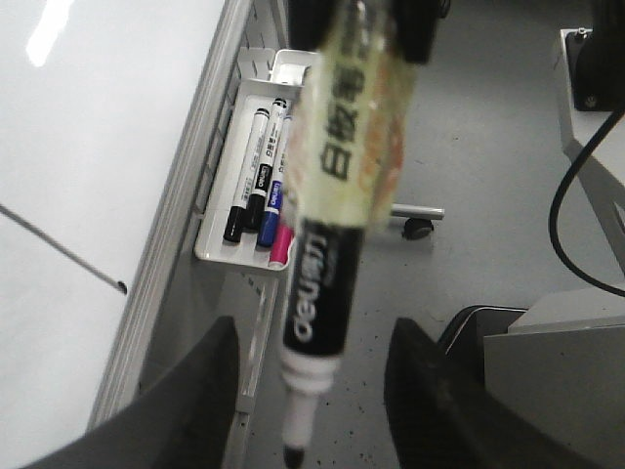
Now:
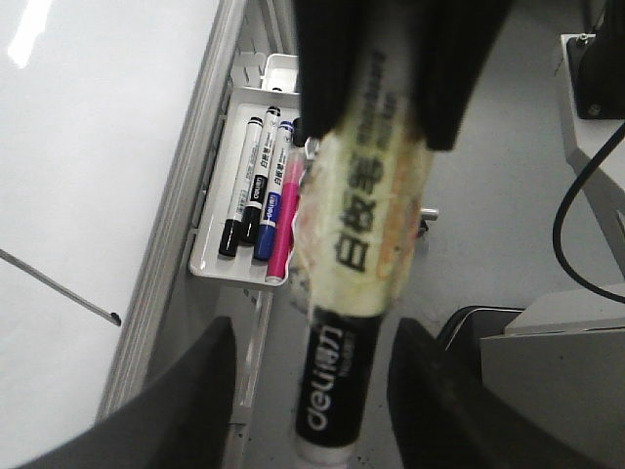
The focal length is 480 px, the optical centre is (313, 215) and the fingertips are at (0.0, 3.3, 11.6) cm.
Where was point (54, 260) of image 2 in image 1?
[65, 228]
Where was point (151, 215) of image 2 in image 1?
[158, 192]
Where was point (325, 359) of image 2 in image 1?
[311, 268]
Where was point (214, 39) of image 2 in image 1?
[222, 27]
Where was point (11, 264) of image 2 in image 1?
[26, 229]
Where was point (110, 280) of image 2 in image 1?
[118, 250]
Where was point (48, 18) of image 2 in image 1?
[68, 18]
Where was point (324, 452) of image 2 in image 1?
[310, 362]
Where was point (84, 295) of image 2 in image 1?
[93, 262]
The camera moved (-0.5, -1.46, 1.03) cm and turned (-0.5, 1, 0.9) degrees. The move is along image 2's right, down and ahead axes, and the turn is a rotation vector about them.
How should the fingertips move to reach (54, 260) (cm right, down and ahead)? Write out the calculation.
In image 1: (65, 228)
Lens distortion: small
Corrected for the turn = (65, 228) rotated by (0.5, -1, -0.9) degrees = (55, 228)
Disparity in y = 228 − 260 = -32 px
Pixels from centre = 228 − 215 = 13 px
Depth = (focal length × move down − pixels from centre × move ahead) ÷ disparity = (480 × (-1.46) − 13 × 1.03) ÷ (-32) = (-700.8 − 13.39) ÷ (-32) = -714.19 ÷ (-32) = 22.3 cm
Right of the camera = (x − centre x) × depth ÷ focal length = (54 − 313) × 22.3 ÷ 480 = -12.0 cm
Down from the camera = (y − centre y) × depth ÷ focal length = (260 − 215) × 22.3 ÷ 480 = 2.1 cm
From the fingertips = (right, down, depth) − fingertips = (-12.0, 2.1, 22.3) − (0.0, 3.3, 11.6) = (-12.0, -1.2, 10.7) cm
Between the fingers? no
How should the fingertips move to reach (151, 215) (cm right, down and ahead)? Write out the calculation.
In image 1: (158, 192)
Lens distortion: small
Corrected for the turn = (158, 192) rotated by (0.5, -1, -0.9) degrees = (148, 190)
Disparity in y = 190 − 215 = -25 px
Pixels from centre = 190 − 215 = -25 px
Depth = (focal length × move down − pixels from centre × move ahead) ÷ disparity = (480 × (-1.46) − (-25) × 1.03) ÷ (-25) = (-700.8 − (-25.75)) ÷ (-25) = -675.05 ÷ (-25) = 27.0 cm
Right of the camera = (x − centre x) × depth ÷ focal length = (151 − 313) × 27.0 ÷ 480 = -9.1 cm
Down from the camera = (y − centre y) × depth ÷ focal length = (215 − 215) × 27.0 ÷ 480 = 0.0 cm
From the fingertips = (right, down, depth) − fingertips = (-9.1, 0.0, 27.0) − (0.0, 3.3, 11.6) = (-9.1, -3.3, 15.4) cm
Between the fingers? no
